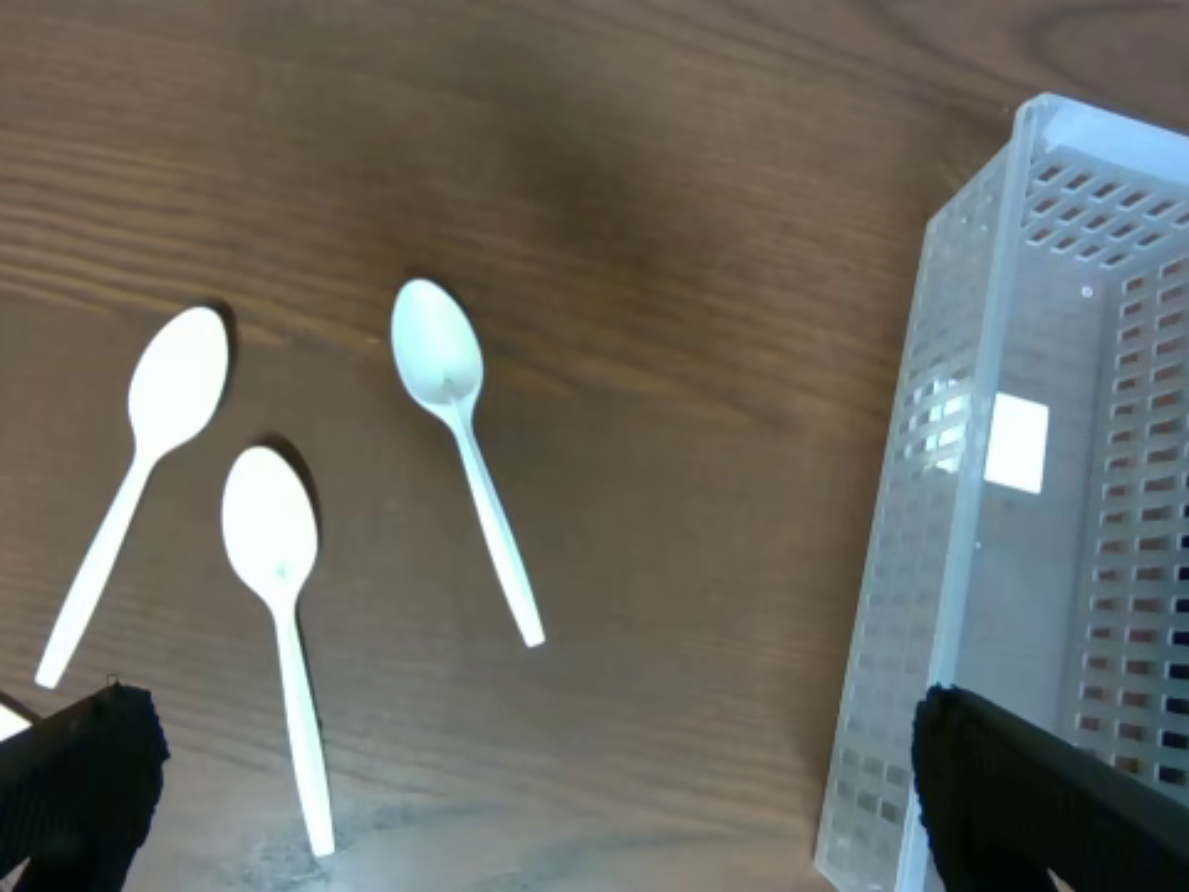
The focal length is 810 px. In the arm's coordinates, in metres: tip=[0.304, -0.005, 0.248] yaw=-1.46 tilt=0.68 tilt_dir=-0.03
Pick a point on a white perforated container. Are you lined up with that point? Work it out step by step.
White perforated container: at (1076, 593)
Where the gripper would land if it went straight down: (455, 654)
Offset right in the picture ≈ 0.294 m
Offset up in the picture ≈ 0.029 m
Picture right, in the arm's axes = (cos(yaw), sin(yaw)) = (cos(-1.46), sin(-1.46)) = (0.111, -0.994)
Picture up, in the arm's axes = (-sin(yaw), cos(yaw)) = (0.994, 0.111)
Move = offset right × picture right + offset up × picture up = 0.294 × (0.111, -0.994) + 0.029 × (0.994, 0.111) = (0.061, -0.289) m
New position = tip + move = (0.304, -0.005) + (0.061, -0.289) = (0.365, -0.294) m
Distance to move = √(0.061² + (-0.289)²) = 0.295 m
Lined up (within 0.02 m)? 0.295 ≥ 0.02, so no
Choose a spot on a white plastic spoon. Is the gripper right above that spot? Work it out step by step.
White plastic spoon: at (179, 380)
Where the gripper would land if it went straight down: (455, 654)
Offset right in the picture ≈ -0.122 m
Offset up in the picture ≈ 0.114 m
Picture right, in the arm's axes = (cos(yaw), sin(yaw)) = (cos(-1.46), sin(-1.46)) = (0.111, -0.994)
Picture up, in the arm's axes = (-sin(yaw), cos(yaw)) = (0.994, 0.111)
Move = offset right × picture right + offset up × picture up = -0.122 × (0.111, -0.994) + 0.114 × (0.994, 0.111) = (0.100, 0.134) m
New position = tip + move = (0.304, -0.005) + (0.100, 0.134) = (0.404, 0.129) m
Distance to move = √(0.100² + 0.134²) = 0.167 m
Lined up (within 0.02 m)? 0.167 ≥ 0.02, so no
